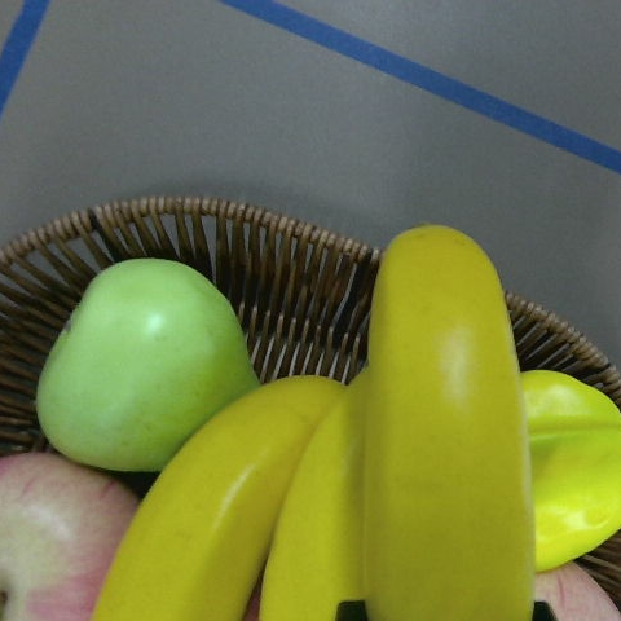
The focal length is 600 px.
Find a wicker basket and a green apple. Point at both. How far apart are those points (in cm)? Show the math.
Wicker basket: at (296, 281), depth ≈ 24.8 cm
Green apple: at (148, 359), depth ≈ 19.1 cm
Difference across the image ≈ 4.7 cm
Depth difference = 24.8 − 19.1 = 5.7 cm
Distance = √(difference across the image² + depth difference²) = √(4.7² + 5.7²) = 7.4 cm
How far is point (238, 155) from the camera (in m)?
0.269
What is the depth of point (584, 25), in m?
0.291
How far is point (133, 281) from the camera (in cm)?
20.1
